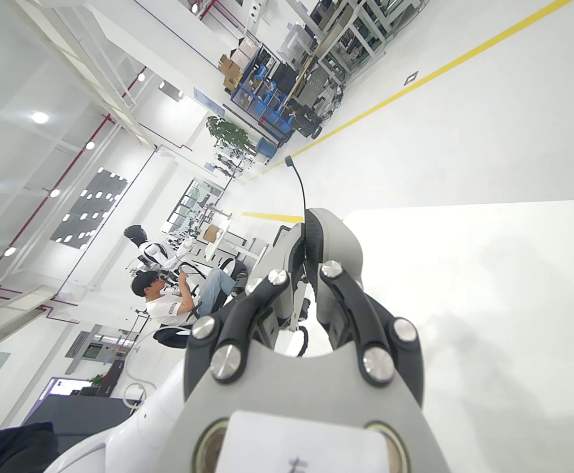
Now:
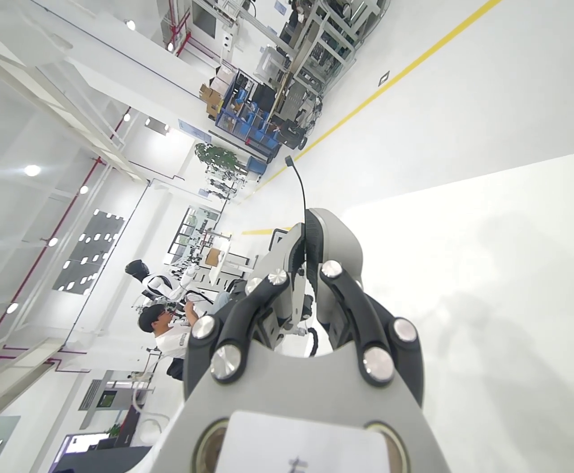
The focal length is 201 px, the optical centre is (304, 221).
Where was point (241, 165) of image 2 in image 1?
[251, 145]
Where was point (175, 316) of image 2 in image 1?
[166, 284]
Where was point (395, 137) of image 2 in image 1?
[412, 142]
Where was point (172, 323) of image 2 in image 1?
[164, 290]
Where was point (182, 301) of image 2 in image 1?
[176, 271]
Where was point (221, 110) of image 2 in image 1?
[238, 85]
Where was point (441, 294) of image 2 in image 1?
[433, 312]
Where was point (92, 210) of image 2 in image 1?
[96, 167]
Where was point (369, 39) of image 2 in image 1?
[403, 33]
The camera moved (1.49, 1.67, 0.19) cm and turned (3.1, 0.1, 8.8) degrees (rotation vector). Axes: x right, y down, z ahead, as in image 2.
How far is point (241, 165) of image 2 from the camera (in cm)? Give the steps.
Match in image 1: (251, 145)
Lens distortion: small
Without the rotation = (251, 145) rotated by (-3.1, -0.1, -8.8) degrees = (242, 166)
Parallax in x = 242 - 241 = 1 px, too small to triangulate
Depth ≈ 567.6 cm
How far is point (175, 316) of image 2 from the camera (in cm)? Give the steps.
Match in image 1: (166, 284)
Lens distortion: small
Without the rotation = (166, 284) rotated by (-3.1, -0.1, -8.8) degrees = (175, 317)
Parallax in y = 317 - 316 = 1 px, too small to triangulate
Depth ≈ 220.4 cm
